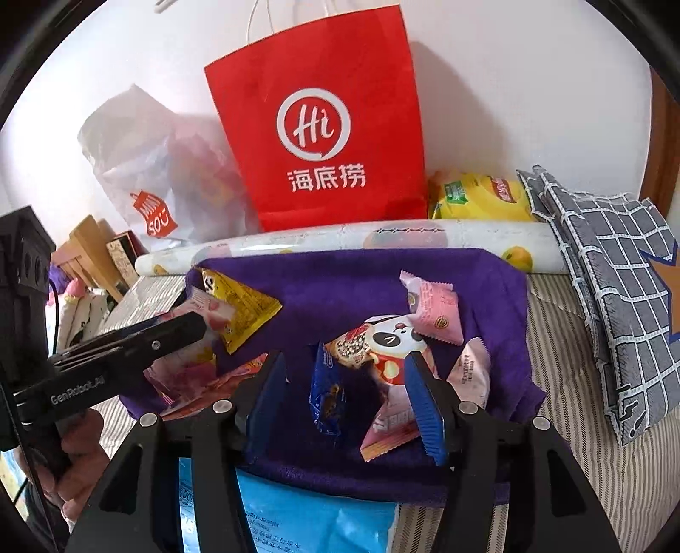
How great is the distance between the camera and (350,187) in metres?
0.278

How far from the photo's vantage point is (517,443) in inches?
2.26

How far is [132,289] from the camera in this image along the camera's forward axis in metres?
0.376

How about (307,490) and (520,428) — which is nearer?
(520,428)

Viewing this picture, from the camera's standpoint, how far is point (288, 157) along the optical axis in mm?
268

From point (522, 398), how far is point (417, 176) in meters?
0.227

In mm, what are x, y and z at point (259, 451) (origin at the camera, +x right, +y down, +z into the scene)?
(-26, 49, 66)

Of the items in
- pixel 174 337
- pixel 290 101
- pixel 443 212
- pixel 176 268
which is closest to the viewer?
pixel 174 337

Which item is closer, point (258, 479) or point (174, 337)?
point (258, 479)

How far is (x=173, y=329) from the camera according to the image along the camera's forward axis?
0.417 feet

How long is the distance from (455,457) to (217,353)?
233 millimetres

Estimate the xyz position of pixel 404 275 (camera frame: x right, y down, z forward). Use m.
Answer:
(0.053, -0.013, 0.232)

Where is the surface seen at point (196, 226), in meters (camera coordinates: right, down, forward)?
(-0.215, -0.092, 0.328)

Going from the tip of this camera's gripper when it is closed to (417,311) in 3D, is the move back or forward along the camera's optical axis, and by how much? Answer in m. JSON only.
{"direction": "forward", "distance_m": 0.072}

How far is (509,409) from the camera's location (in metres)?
0.116

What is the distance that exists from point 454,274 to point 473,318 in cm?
4.7

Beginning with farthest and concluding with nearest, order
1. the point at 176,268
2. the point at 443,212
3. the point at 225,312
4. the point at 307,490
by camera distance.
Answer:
the point at 176,268 → the point at 443,212 → the point at 225,312 → the point at 307,490

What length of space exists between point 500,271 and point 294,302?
0.656 feet

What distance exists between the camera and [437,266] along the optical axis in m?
0.232

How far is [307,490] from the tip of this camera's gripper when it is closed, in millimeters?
70

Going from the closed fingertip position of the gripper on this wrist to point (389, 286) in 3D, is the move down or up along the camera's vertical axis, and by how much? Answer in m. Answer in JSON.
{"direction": "up", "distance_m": 0.039}

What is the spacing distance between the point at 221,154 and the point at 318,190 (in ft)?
0.615

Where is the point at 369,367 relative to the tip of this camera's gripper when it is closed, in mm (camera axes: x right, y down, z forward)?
(12, 8, 15)

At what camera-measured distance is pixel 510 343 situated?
15.0 cm

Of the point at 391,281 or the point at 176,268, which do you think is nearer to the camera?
the point at 391,281

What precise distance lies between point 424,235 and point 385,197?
0.066 m

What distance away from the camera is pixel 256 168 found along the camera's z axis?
11.30 inches
